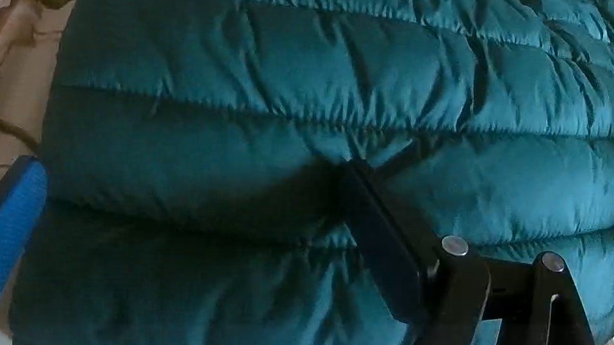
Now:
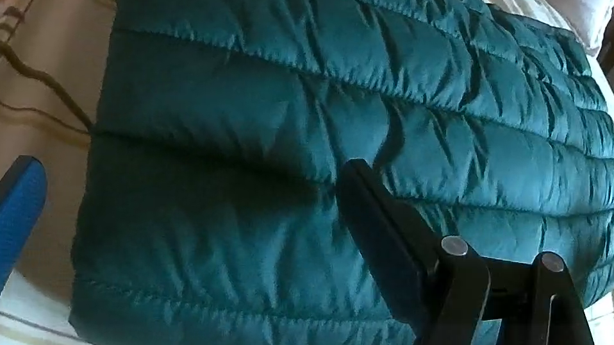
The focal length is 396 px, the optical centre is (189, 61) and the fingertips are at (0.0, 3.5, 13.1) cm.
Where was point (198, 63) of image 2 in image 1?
[124, 117]
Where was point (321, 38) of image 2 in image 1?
[264, 69]
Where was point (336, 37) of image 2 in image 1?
[283, 65]
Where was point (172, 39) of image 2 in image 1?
[98, 92]
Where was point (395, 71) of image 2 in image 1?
[365, 95]
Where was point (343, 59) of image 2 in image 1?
[293, 92]
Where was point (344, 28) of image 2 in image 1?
[294, 52]
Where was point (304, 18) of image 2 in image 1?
[243, 48]
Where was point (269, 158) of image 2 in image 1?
[200, 222]
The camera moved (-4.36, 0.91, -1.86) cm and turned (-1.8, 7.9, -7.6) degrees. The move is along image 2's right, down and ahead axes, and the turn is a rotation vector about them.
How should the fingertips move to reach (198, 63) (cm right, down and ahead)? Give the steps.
Same point in image 1: (124, 117)
Lens distortion: small
Corrected for the turn = (124, 117) rotated by (1.8, -7.9, 7.6) degrees = (60, 93)
Shift in x = 60 - 198 = -138 px
Pixels from centre = 60 - 189 = -129 px
Depth = (focal length * move right - pixels from centre * move ahead) / shift = (396 * (-4.36) - (-129) * (-1.86)) / (-138) = (-1726.56 - 239.94) / (-138) = -1966.5 / (-138) = 14.2 cm
Right of the camera = (x - centre x) * depth / focal length = (198 - 189) * 14.2 / 396 = 0.3 cm
Down from the camera = (y - centre y) * depth / focal length = (63 - 61) * 14.2 / 396 = 0.1 cm
Offset = (right, down, depth) - fingertips = (0.3, 0.1, 14.2) - (0.0, 3.5, 13.1) = (0.3, -3.4, 1.1) cm
Would closing now pinch that exact spot? no
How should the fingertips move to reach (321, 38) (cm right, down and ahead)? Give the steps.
Same point in image 1: (264, 69)
Lens distortion: small
Corrected for the turn = (264, 69) rotated by (1.8, -7.9, 7.6) degrees = (208, 63)
Shift in x = 208 - 321 = -113 px
Pixels from centre = 208 - 189 = 19 px
Depth = (focal length * move right - pixels from centre * move ahead) / shift = (396 * (-4.36) - 19 * (-1.86)) / (-113) = (-1726.56 - (-35.34)) / (-113) = -1691.22 / (-113) = 15.0 cm
Right of the camera ~ 5.2 cm
Down from the camera ~ -0.9 cm
Offset = (right, down, depth) - fingertips = (5.2, -0.9, 15.0) - (0.0, 3.5, 13.1) = (5.2, -4.4, 1.9) cm
Would closing now pinch that exact spot? no
